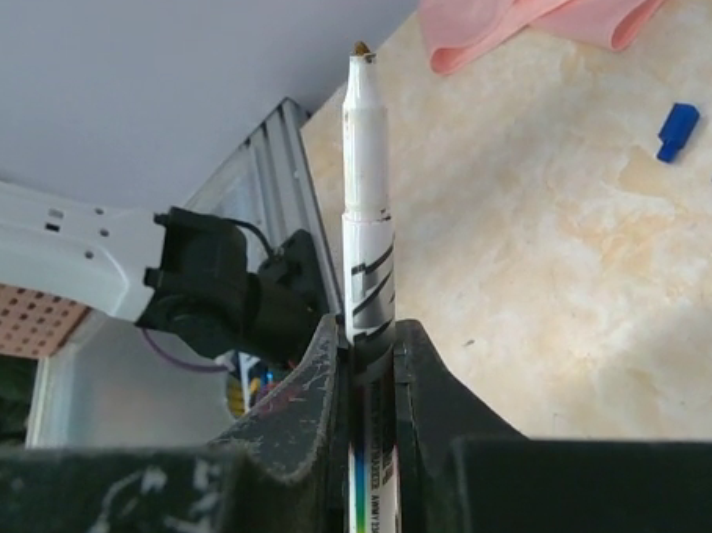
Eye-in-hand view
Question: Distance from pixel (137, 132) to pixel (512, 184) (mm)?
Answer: 470

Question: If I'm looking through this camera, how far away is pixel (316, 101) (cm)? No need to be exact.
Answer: 73

